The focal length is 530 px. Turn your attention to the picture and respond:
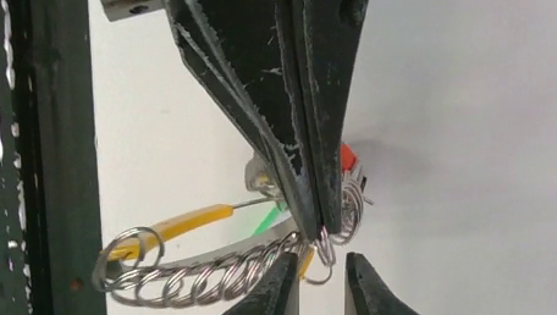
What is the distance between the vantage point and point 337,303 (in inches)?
13.42

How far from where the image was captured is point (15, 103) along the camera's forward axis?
1.024 ft

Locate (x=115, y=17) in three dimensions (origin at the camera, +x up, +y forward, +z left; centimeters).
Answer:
(4.3, 17.2, 5.0)

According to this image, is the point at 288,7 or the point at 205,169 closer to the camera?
the point at 288,7

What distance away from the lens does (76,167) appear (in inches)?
12.77

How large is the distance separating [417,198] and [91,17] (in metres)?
0.23

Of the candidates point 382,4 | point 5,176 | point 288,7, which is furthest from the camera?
point 382,4

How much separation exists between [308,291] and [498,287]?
0.14 metres

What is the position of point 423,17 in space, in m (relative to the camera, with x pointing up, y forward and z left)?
(0.091, 0.345, -0.095)

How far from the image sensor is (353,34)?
0.13 m

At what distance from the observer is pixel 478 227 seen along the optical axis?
0.35 metres

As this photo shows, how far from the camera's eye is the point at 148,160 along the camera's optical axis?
0.32 metres

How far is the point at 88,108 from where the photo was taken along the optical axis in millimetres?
324

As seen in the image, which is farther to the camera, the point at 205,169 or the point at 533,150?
the point at 533,150

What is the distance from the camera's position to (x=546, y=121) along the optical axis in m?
0.36

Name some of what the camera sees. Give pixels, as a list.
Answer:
- keyring (196, 270)

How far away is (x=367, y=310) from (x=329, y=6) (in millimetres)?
69

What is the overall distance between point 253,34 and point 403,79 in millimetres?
239
